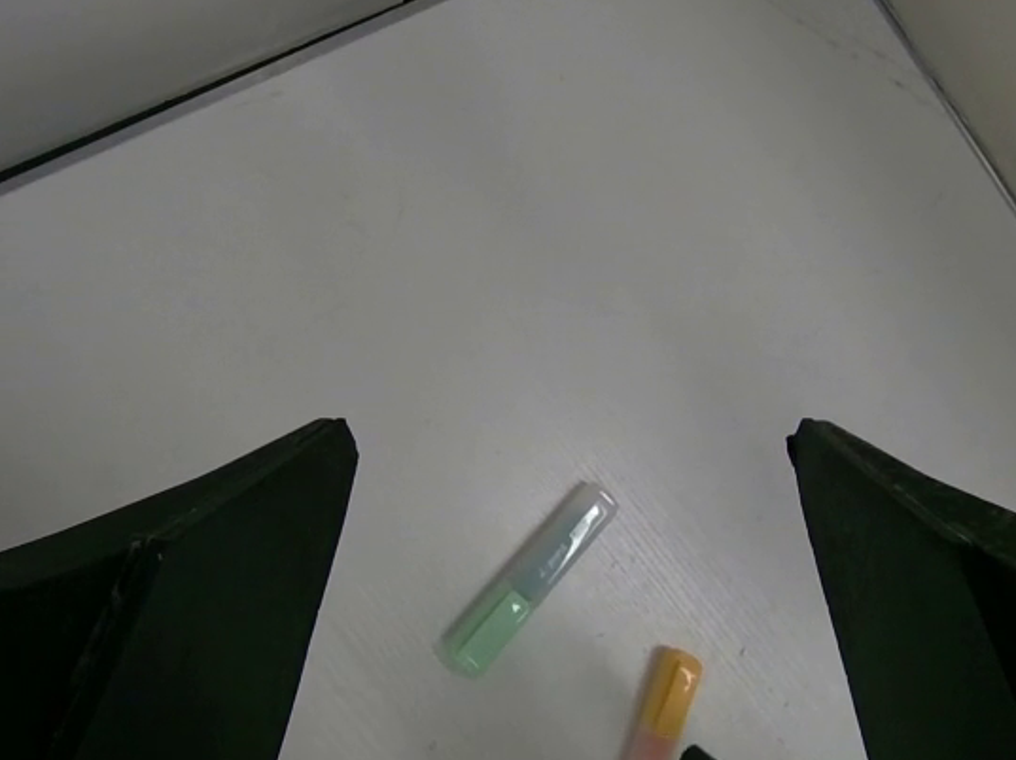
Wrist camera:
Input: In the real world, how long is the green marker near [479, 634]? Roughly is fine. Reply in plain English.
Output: The actual length of the green marker near [479, 634] is close to 12 centimetres.
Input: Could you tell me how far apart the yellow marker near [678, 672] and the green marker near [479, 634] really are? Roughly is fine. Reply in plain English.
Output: Going straight from the yellow marker near [678, 672] to the green marker near [479, 634] covers 11 centimetres.
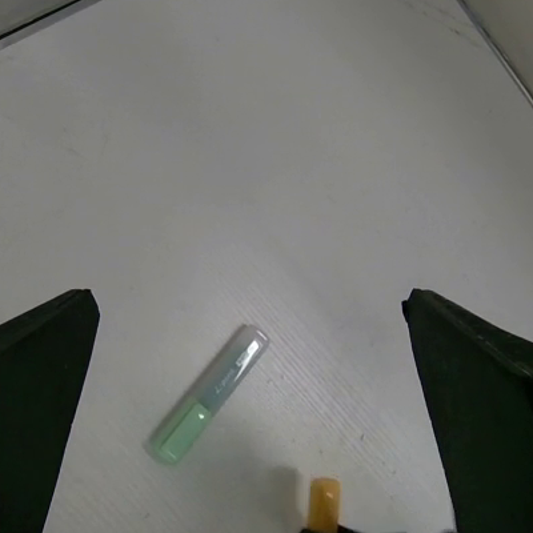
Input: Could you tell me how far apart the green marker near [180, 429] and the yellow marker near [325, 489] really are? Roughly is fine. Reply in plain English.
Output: Going straight from the green marker near [180, 429] to the yellow marker near [325, 489] covers 12 centimetres.
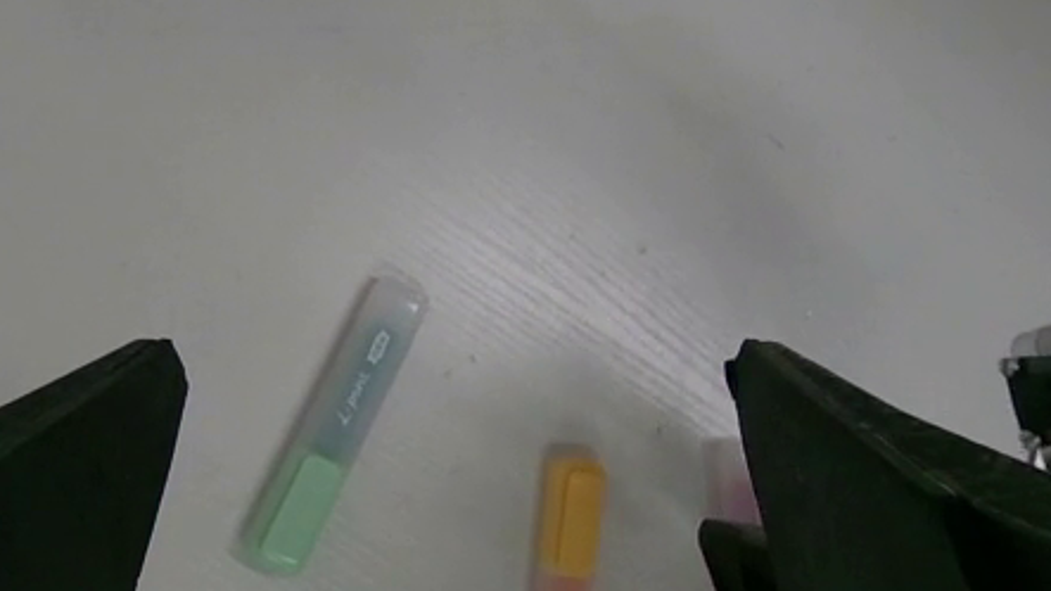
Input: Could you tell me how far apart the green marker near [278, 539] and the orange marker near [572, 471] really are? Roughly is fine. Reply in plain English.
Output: Going straight from the green marker near [278, 539] to the orange marker near [572, 471] covers 12 centimetres.
